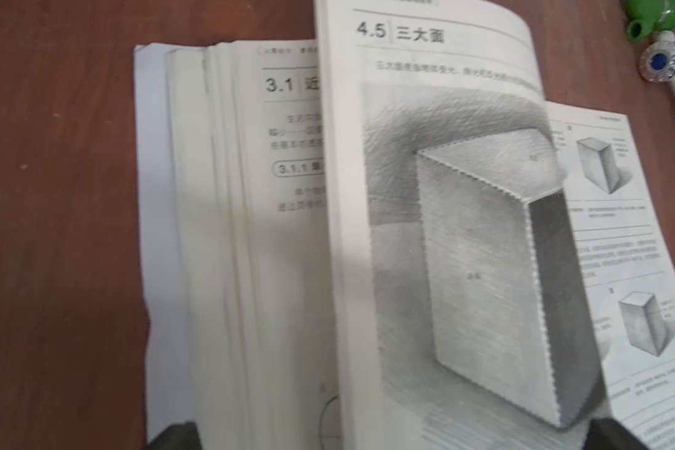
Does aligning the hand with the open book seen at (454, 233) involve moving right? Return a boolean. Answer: true
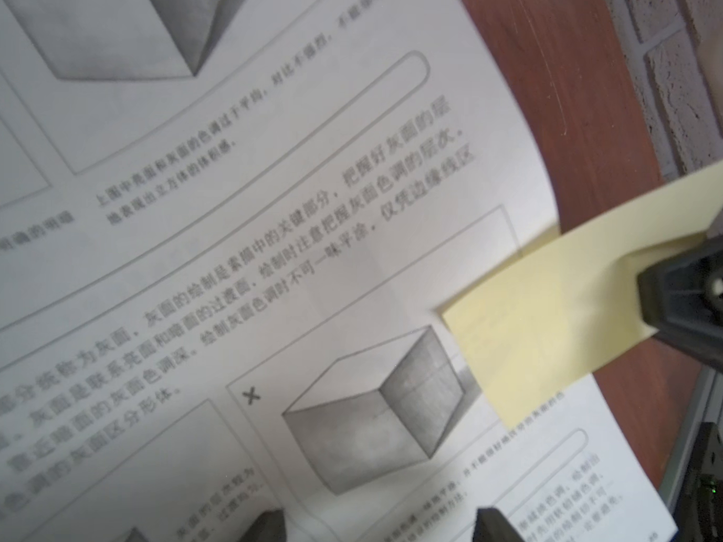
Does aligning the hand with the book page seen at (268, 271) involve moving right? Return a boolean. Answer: false
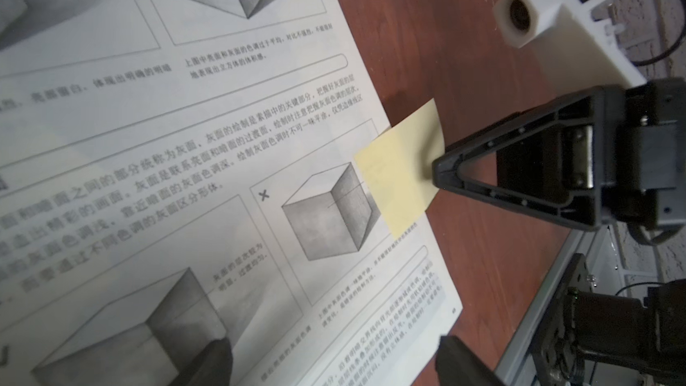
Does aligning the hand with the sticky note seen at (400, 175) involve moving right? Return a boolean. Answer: true
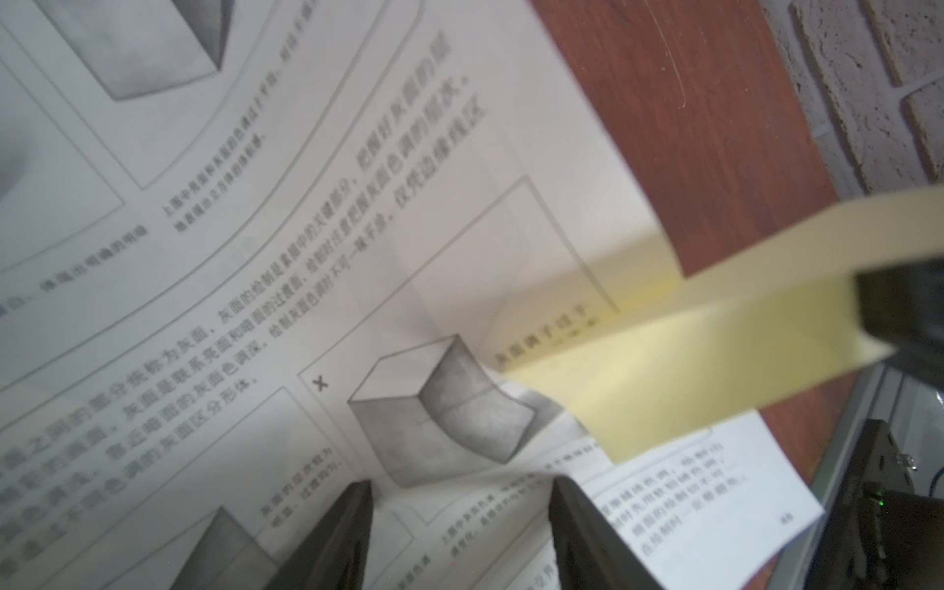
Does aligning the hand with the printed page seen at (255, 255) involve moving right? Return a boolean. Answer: false
